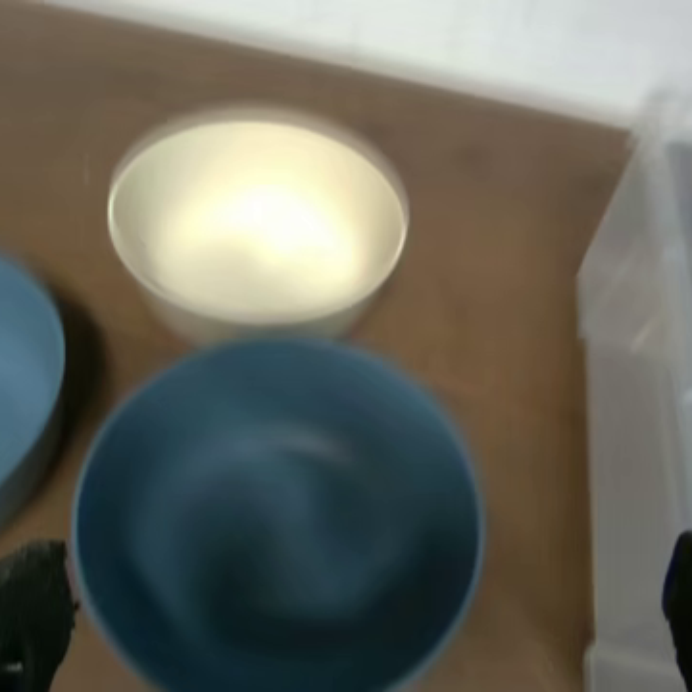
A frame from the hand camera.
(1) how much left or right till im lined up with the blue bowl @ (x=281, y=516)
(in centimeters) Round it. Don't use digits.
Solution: Left: four centimetres
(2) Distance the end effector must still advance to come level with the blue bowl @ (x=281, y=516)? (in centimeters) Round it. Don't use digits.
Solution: Eighteen centimetres
